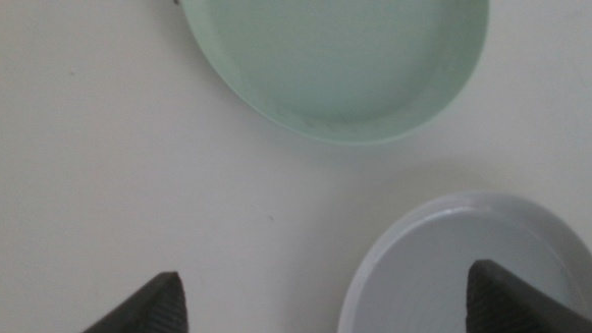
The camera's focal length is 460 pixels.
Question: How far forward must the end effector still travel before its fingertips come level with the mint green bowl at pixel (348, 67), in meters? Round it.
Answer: Around 0.20 m to go.

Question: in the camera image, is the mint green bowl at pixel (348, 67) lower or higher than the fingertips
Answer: The mint green bowl at pixel (348, 67) is higher in the camera image.

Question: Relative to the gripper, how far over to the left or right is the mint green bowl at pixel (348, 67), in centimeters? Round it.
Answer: 2 cm right, roughly.

